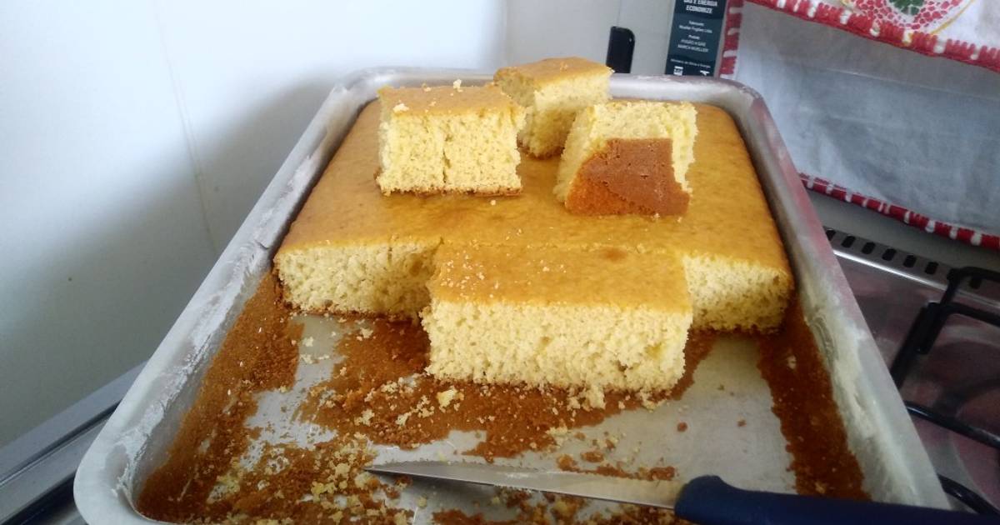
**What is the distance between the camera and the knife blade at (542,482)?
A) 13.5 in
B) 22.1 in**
A) 13.5 in

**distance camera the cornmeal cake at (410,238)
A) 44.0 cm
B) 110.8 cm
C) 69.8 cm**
A) 44.0 cm

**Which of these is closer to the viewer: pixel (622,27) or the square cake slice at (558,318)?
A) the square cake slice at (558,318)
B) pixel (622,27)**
A) the square cake slice at (558,318)

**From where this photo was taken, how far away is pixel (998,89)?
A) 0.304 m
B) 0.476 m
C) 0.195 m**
B) 0.476 m

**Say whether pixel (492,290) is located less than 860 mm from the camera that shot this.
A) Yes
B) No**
A) Yes

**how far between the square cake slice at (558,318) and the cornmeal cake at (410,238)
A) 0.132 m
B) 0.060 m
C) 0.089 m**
C) 0.089 m

